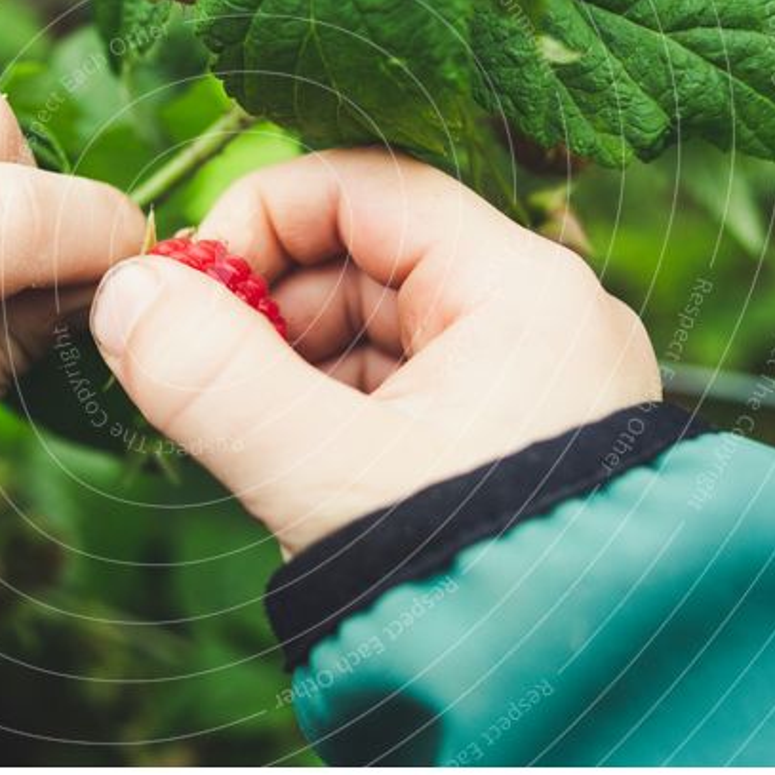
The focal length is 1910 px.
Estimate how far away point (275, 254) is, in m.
0.296
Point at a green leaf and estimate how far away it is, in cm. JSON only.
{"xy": [657, 48], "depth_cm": 25.7}
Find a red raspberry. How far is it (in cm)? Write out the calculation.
Pixel: (225, 275)
Endpoints: (168, 238), (288, 328)
Apparent size = sqrt((288 - 168)**2 + (328 - 238)**2) = 150 px
Physical size ~ 2.1 cm
Distance = focal length * physical size / apparent size = 1910 * 2.1 / 150 = 26.7 cm
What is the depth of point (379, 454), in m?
0.251
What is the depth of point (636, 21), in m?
0.257
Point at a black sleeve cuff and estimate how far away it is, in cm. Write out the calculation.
Pixel: (457, 518)
Endpoints: (271, 614), (686, 412)
Apparent size = sqrt((686 - 271)**2 + (614 - 412)**2) = 462 px
Physical size ~ 6.0 cm
Distance = focal length * physical size / apparent size = 1910 * 6.0 / 462 = 24.8 cm
